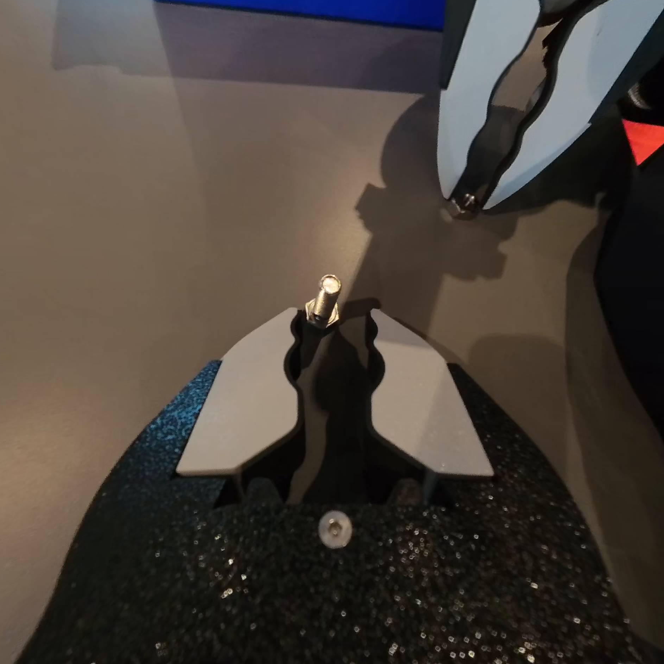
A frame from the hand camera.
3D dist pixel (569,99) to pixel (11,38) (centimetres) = 31.1
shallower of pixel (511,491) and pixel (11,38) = pixel (511,491)
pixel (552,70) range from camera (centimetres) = 12.7
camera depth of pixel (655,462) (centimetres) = 15.5
